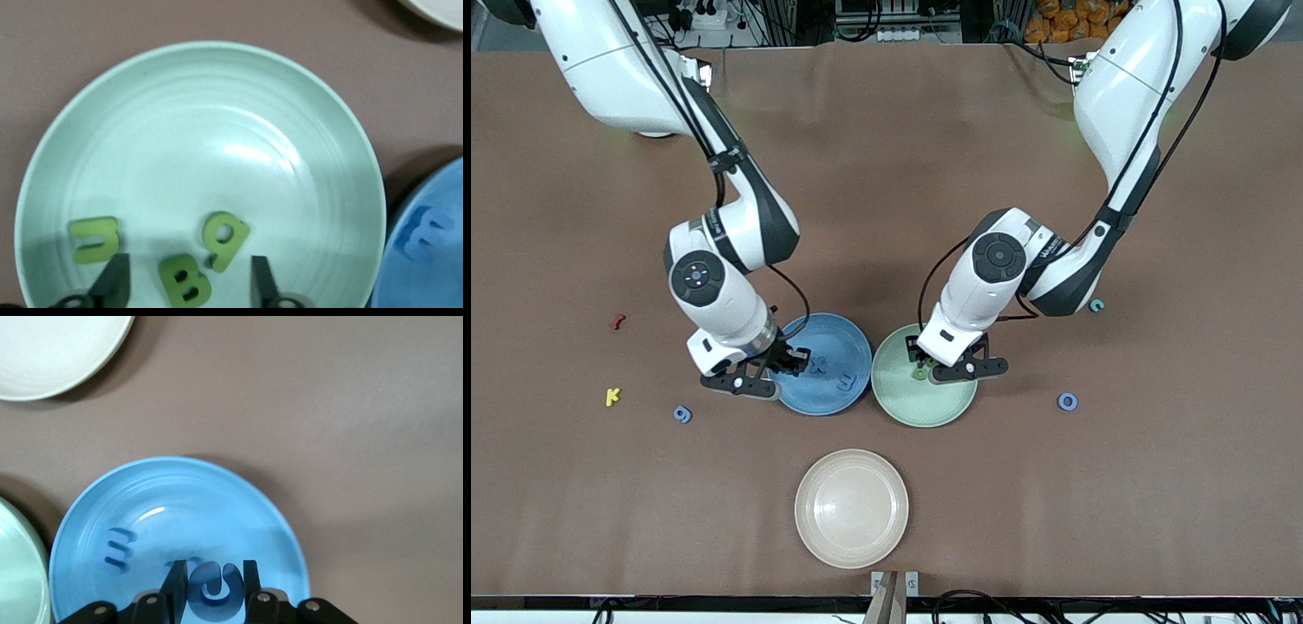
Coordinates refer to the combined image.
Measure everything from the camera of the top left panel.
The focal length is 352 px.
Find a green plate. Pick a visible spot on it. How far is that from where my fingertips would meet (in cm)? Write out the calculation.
Where the fingertips would meet: pixel (189, 282), depth ≈ 16.4 cm
Green plate: pixel (191, 119), depth ≈ 19.9 cm
Forward = object depth - fingertip depth = 19.9 - 16.4 = 3.5 cm
Right of the fingertips ≈ -0.1 cm
Down from the fingertips ≈ -8.0 cm
Total distance = sqrt(forward^2 + right^2 + down^2) = sqrt(3.5^2 + (-0.1)^2 + (-8.0)^2) = 8.7 cm
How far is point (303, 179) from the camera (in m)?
0.215
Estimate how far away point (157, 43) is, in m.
0.200
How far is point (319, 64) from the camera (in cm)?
22.0
